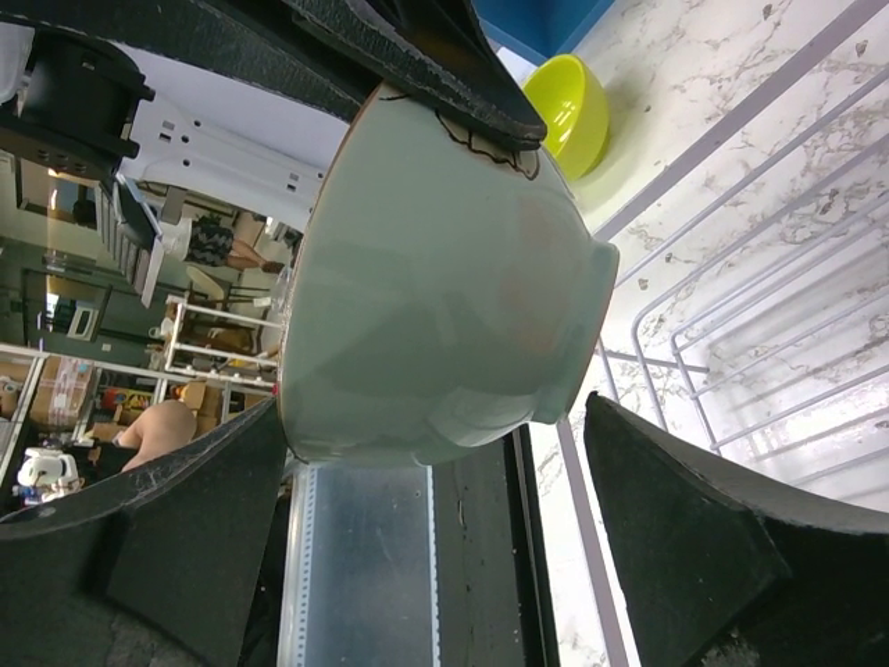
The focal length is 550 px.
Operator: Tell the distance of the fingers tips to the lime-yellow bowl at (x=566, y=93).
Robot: Approximately 40.1 cm.
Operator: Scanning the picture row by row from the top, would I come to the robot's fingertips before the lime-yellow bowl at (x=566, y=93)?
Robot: No.
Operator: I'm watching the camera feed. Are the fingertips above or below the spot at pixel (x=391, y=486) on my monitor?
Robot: Above.
